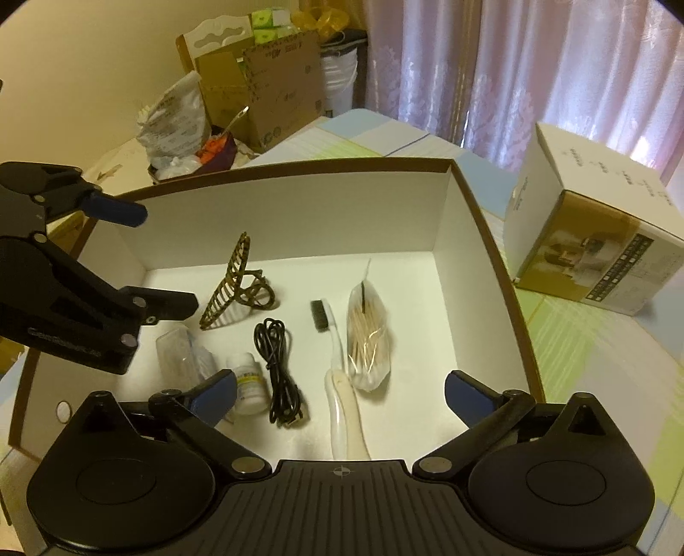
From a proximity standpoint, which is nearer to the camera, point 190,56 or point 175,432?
point 175,432

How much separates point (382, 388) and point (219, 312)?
0.163 m

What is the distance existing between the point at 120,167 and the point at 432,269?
1.405 metres

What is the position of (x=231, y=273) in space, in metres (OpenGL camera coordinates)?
(-0.098, 0.016, -0.277)

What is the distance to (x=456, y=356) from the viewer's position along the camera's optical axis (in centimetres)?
26.1

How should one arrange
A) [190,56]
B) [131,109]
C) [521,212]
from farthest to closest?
1. [131,109]
2. [190,56]
3. [521,212]

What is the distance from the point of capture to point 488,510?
4.1 centimetres

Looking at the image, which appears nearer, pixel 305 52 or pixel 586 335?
pixel 586 335

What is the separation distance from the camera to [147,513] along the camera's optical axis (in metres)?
0.037

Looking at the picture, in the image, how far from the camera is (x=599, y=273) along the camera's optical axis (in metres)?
0.238

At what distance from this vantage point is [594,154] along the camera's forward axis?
22.3 cm

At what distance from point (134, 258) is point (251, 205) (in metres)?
0.167

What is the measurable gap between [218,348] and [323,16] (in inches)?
59.28

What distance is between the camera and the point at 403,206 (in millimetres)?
267

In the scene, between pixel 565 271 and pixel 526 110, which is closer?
pixel 565 271

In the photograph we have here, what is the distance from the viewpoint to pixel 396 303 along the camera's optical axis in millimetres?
295

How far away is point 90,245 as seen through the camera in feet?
0.772

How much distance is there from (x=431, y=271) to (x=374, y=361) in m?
0.120

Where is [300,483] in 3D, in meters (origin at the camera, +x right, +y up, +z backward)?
(-0.007, -0.036, -0.052)

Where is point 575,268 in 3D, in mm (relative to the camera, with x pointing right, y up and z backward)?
(227, 23, -247)

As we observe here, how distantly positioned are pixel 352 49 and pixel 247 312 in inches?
54.21

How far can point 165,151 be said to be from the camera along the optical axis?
2.921 ft

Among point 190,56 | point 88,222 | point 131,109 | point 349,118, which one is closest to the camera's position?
point 88,222
